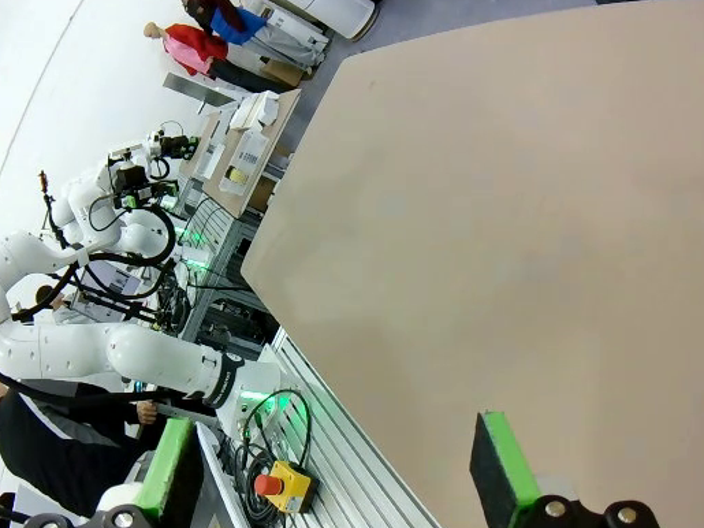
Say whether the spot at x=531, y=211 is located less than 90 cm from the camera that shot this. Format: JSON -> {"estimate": true}
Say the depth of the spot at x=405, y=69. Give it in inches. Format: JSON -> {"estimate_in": 34.1}
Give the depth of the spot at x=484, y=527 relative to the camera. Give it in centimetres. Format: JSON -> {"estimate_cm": 38.4}
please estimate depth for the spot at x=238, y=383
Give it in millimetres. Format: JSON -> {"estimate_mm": 1019}
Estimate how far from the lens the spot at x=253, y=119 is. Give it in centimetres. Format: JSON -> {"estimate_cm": 219.1}
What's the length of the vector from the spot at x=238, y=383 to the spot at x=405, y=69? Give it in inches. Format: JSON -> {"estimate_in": 28.4}
